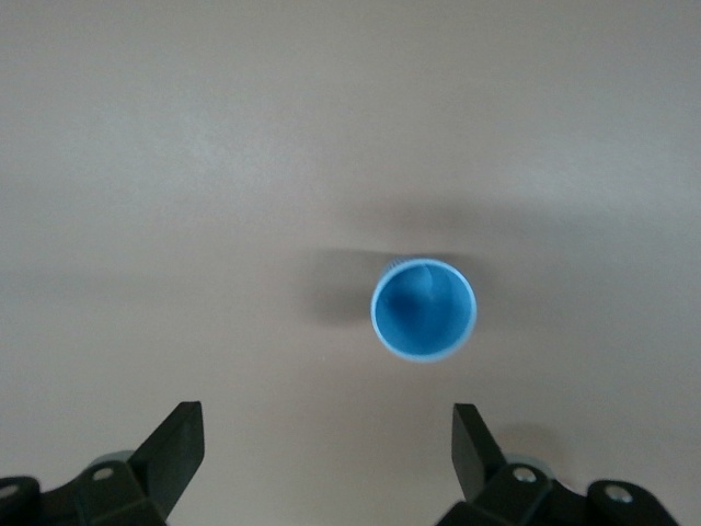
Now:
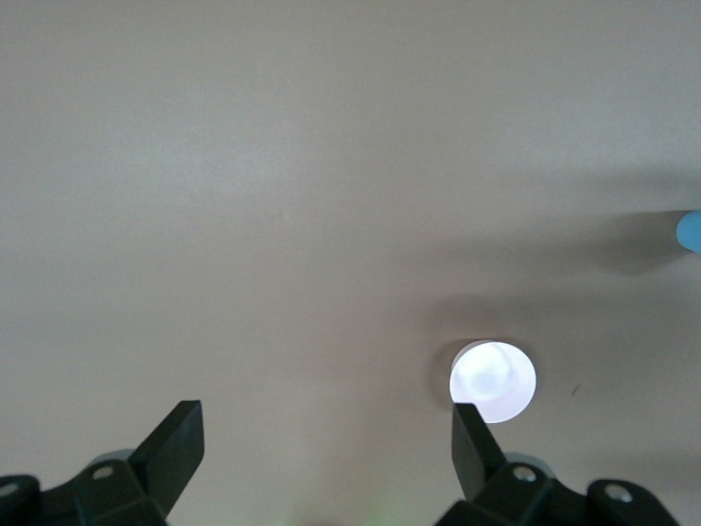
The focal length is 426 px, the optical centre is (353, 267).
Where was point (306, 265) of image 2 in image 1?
[332, 378]
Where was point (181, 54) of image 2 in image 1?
[185, 82]
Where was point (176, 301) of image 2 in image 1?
[154, 410]
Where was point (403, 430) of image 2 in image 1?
out of view
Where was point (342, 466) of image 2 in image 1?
out of view
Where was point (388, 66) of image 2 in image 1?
[470, 128]
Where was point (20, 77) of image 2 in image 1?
out of view
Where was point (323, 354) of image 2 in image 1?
[344, 489]
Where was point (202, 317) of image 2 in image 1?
hidden
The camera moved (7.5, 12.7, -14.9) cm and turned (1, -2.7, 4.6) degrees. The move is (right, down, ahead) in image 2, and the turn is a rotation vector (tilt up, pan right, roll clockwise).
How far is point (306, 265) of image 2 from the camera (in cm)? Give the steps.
Match in image 1: (332, 378)
Lens distortion: small
Without the rotation = (332, 378) rotated by (-1, 2.7, -4.6) degrees = (361, 386)
Shift in y = 386 - 265 = 121 px
Pixels from centre = 386 - 267 = 119 px
Depth = (focal length * move down - pixels from centre * move ahead) / shift = (426 * 12.7 - 119 * (-14.9)) / 121 = (5410.2 - (-1773.1)) / 121 = 7183.3 / 121 = 59.4 cm
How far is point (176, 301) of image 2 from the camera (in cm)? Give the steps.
Match in image 1: (154, 410)
Lens distortion: small
Without the rotation = (154, 410) rotated by (-1, 2.7, -4.6) degrees = (189, 430)
Shift in y = 430 - 301 = 129 px
Pixels from centre = 430 - 267 = 163 px
Depth = (focal length * move down - pixels from centre * move ahead) / shift = (426 * 12.7 - 163 * (-14.9)) / 129 = (5410.2 - (-2428.7)) / 129 = 7838.9 / 129 = 60.8 cm
